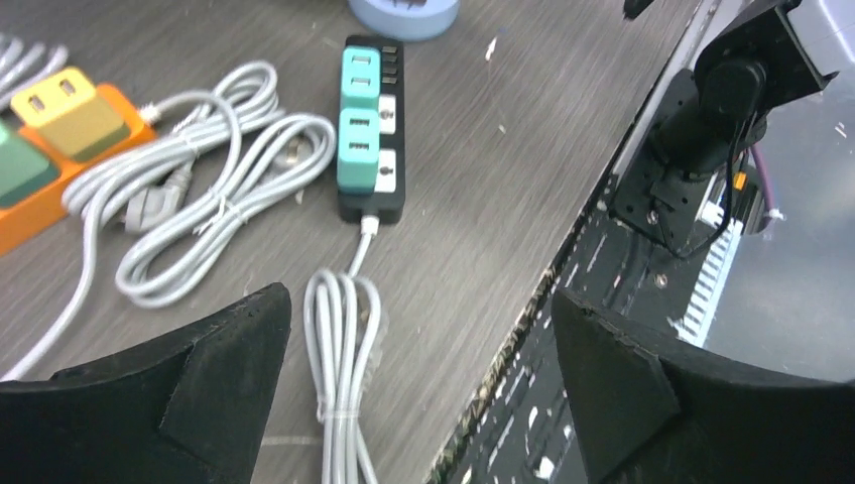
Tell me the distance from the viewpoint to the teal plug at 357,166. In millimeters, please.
274 mm

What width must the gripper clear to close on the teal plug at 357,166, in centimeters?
2.5 cm

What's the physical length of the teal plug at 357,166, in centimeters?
5.5 cm

